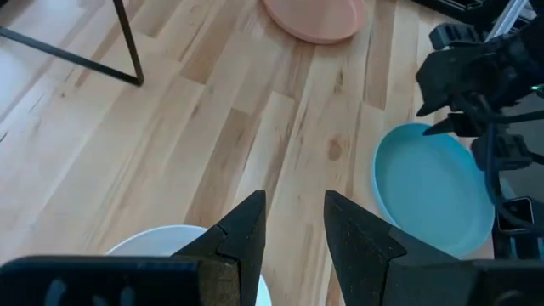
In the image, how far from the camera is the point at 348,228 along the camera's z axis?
0.263 feet

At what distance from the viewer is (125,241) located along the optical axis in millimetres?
263

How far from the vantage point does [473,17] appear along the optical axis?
577 millimetres

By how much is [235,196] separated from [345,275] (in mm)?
252

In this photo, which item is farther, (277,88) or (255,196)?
(277,88)

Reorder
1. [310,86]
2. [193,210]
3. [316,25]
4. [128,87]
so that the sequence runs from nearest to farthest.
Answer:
1. [193,210]
2. [128,87]
3. [310,86]
4. [316,25]

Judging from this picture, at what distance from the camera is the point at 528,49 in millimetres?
243

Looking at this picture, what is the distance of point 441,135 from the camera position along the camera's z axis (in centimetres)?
42.6

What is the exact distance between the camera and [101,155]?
31.0cm

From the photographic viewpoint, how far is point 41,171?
28.9 centimetres

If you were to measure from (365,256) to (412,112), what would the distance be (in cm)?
43.8

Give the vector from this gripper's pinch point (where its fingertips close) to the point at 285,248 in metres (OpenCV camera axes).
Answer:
(0.003, 0.088, 0.207)

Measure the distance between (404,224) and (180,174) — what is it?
29.3cm

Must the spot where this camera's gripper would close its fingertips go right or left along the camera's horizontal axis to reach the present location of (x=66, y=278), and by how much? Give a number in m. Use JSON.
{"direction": "left", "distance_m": 0.037}

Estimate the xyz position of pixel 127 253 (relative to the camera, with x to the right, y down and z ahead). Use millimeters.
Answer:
(-144, 97, 267)

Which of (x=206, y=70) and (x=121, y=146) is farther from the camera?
(x=206, y=70)

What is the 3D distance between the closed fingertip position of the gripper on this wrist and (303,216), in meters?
0.235

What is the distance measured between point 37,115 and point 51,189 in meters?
0.093

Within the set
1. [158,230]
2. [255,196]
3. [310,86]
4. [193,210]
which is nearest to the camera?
[255,196]

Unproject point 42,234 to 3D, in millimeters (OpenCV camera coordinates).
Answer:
(-228, 78, 268)

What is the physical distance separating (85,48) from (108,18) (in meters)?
0.060

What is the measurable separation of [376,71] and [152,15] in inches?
14.28

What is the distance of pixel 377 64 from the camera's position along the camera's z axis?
472mm

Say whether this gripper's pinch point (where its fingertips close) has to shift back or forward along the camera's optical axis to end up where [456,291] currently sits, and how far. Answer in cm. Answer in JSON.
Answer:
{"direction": "back", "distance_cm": 6.8}

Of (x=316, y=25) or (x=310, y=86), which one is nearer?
(x=310, y=86)

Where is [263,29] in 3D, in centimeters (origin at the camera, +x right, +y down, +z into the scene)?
(-1.7, -20.3, 44.3)

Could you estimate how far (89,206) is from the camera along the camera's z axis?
0.287 metres
